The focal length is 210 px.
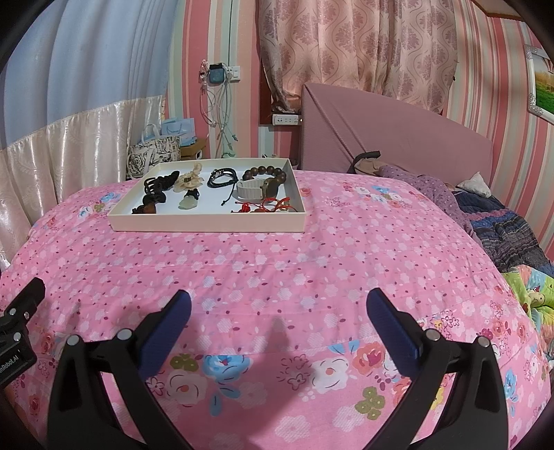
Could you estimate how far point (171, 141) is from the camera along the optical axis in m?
0.76

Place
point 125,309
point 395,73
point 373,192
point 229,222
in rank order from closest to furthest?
point 125,309 < point 229,222 < point 373,192 < point 395,73

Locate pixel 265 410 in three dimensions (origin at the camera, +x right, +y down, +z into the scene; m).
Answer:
(-0.009, 0.141, 0.119)

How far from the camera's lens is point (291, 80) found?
0.97 meters

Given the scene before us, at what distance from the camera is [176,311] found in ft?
0.25

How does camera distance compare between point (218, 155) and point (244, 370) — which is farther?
point (218, 155)

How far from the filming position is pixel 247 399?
12.6 centimetres

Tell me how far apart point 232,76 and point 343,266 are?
44.23 inches

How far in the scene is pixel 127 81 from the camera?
0.47 m

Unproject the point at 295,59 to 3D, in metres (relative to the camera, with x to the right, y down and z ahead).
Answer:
(0.093, -0.896, 0.875)

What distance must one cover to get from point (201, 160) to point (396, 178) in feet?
2.77

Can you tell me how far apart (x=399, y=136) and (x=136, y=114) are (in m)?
1.44

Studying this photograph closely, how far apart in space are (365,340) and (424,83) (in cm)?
163.2

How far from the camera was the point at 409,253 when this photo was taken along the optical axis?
0.27 m

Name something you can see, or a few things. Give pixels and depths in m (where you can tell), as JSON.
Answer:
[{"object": "shallow white tray", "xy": [208, 223], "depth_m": 0.293}, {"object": "pink headboard", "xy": [381, 138], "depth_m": 1.079}, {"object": "curtain", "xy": [346, 42]}, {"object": "pale green pendant", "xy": [187, 203], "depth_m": 0.348}, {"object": "cream fabric flower", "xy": [189, 180], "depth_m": 0.409}, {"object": "white band", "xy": [249, 190]}]

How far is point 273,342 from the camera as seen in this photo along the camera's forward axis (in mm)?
173

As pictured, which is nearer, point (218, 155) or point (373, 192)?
point (373, 192)

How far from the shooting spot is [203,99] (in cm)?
98.0
